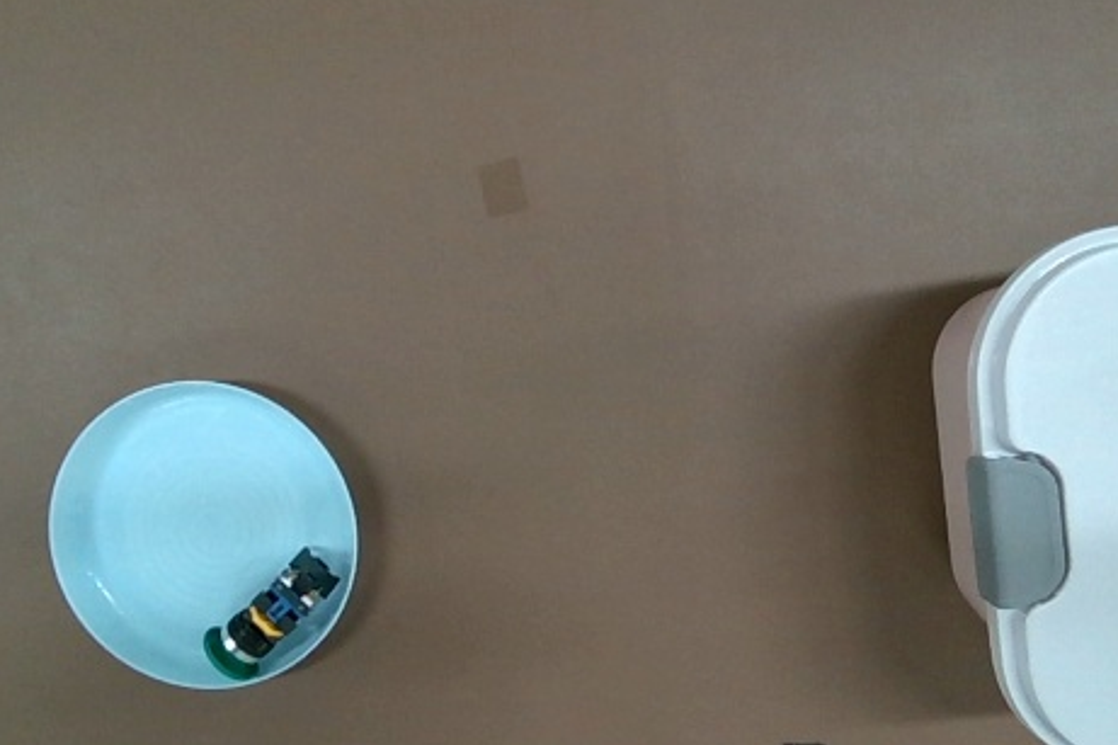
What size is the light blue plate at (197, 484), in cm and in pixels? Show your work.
Physical span ≈ 18.4 cm
Edge pixels: (49, 535), (355, 535)
Apparent span = 355 − 49 = 306 px
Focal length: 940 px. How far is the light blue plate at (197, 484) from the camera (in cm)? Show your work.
Distance = focal length × physical span ÷ apparent span = 940 × 18.4 ÷ 306 = 56.5 cm
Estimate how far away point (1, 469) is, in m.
0.571
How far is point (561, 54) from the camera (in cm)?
52.8
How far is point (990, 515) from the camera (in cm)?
39.1
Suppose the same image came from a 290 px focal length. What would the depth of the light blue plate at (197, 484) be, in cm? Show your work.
Distance = focal length × physical span ÷ apparent span = 290 × 18.4 ÷ 306 = 17.4 cm
